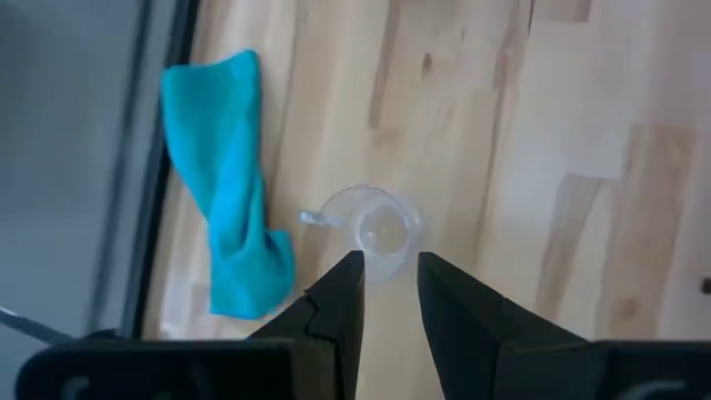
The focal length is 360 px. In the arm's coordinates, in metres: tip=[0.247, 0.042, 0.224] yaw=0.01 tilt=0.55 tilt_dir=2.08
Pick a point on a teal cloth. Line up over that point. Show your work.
Teal cloth: at (211, 95)
Where the gripper would land: (441, 256)
Offset right in the picture ≈ -0.239 m
Offset up in the picture ≈ 0.174 m
Picture right, in the arm's axes = (cos(yaw), sin(yaw)) = (cos(0.01), sin(0.01)) = (1.000, 0.010)
Picture up, in the arm's axes = (-sin(yaw), cos(yaw)) = (-0.010, 1.000)
Move = offset right × picture right + offset up × picture up = -0.239 × (1.000, 0.010) + 0.174 × (-0.010, 1.000) = (-0.241, 0.172) m
Target = tip + move = (0.247, 0.042) + (-0.241, 0.172) = (0.006, 0.214) m
Length of the move = √((-0.241)² + 0.172²) = 0.296 m
Lined up to begin with (within 0.02 m)? 0.296 ≥ 0.02, so no
